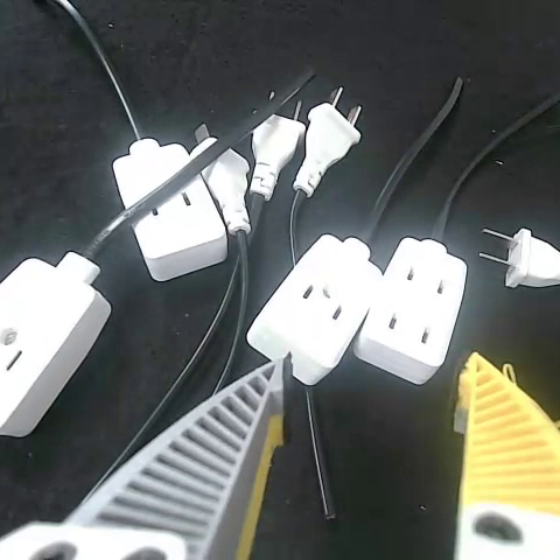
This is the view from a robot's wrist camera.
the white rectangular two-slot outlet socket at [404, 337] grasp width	3cm
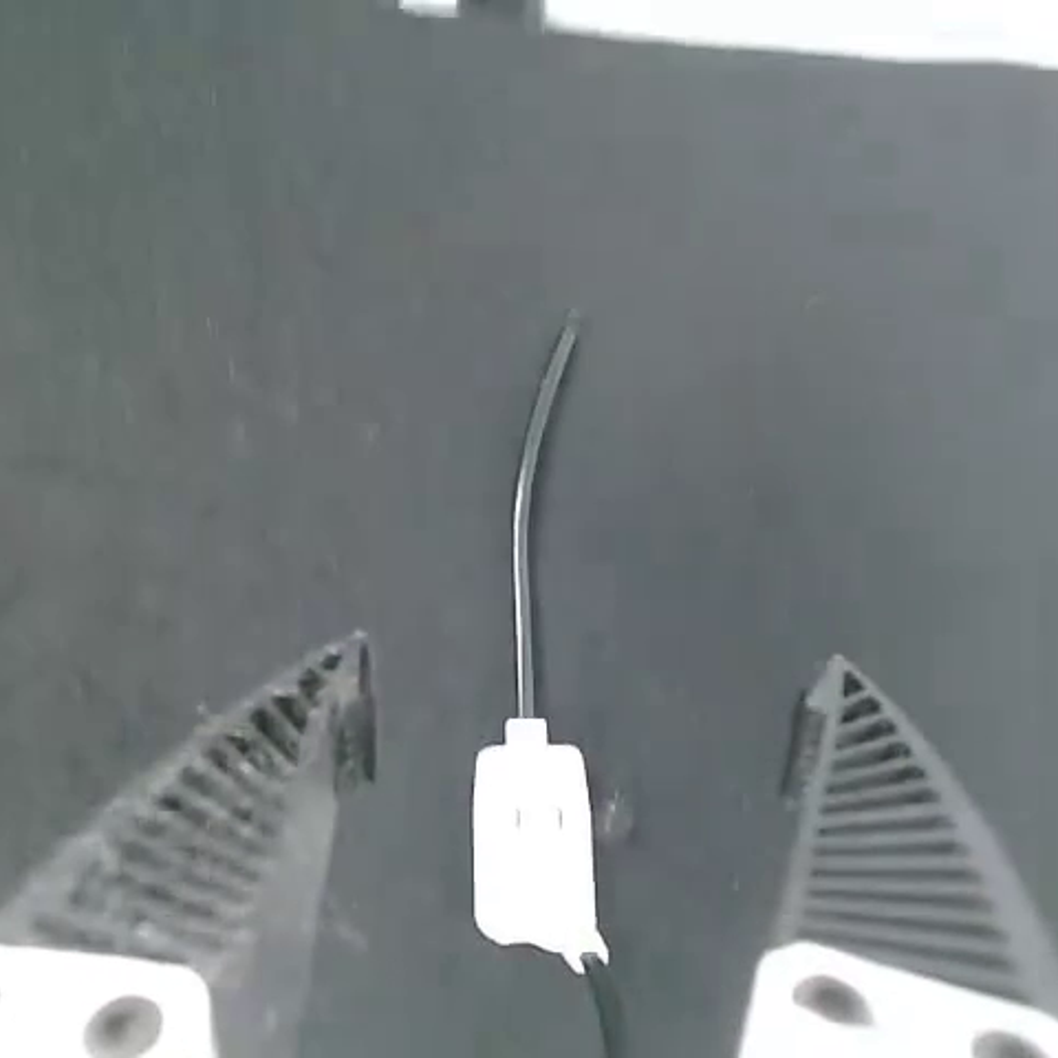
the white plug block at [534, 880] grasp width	3cm
